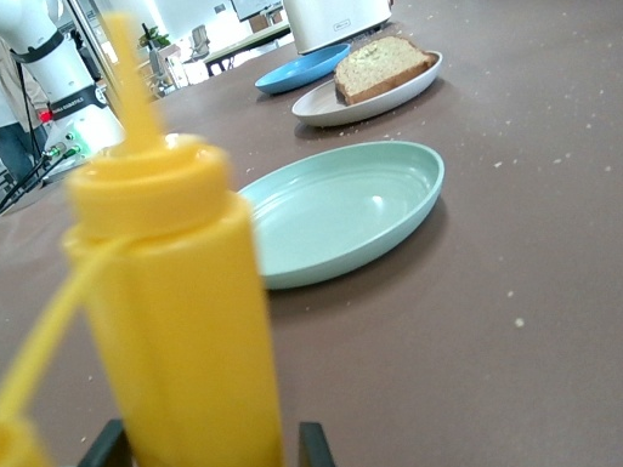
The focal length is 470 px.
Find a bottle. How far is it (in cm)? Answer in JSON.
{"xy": [177, 313], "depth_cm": 9.6}
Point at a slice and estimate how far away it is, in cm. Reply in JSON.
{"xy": [388, 62], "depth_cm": 62.2}
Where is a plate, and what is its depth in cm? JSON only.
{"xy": [334, 210], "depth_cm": 38.4}
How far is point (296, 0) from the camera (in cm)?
109.9
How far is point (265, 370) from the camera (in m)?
0.115
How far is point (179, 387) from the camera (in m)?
0.105
